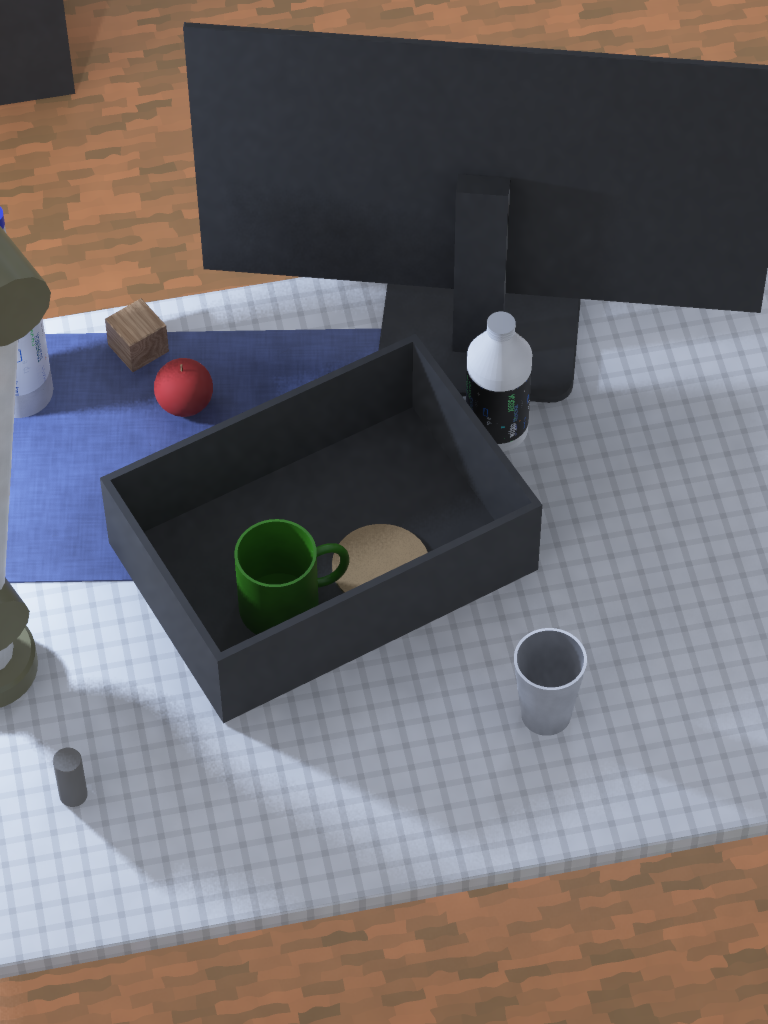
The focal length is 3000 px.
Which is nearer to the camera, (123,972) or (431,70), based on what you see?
(431,70)

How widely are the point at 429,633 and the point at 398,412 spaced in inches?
11.26

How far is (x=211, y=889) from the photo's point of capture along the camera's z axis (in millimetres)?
2983

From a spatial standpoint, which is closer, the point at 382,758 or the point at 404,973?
the point at 382,758

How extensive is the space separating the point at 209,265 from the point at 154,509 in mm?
297

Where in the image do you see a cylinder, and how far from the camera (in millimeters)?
(70, 777), 2988 millimeters

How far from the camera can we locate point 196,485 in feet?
10.530

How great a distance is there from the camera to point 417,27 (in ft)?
15.992

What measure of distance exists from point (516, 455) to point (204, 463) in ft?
1.148

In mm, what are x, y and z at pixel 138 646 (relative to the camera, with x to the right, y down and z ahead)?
(-257, 141, 3147)

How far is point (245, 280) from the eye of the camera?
15.004ft

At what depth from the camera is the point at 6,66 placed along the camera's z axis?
185.37 inches

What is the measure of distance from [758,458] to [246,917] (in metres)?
0.780

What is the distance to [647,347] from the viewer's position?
3.370 metres

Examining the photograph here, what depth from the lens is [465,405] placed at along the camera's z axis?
10.406ft

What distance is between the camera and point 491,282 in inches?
127.80

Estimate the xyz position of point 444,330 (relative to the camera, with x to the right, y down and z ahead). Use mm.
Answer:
(68, -204, 3370)

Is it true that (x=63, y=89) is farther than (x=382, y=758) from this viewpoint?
Yes

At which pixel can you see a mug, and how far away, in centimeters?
[280,572], 318.6 centimeters
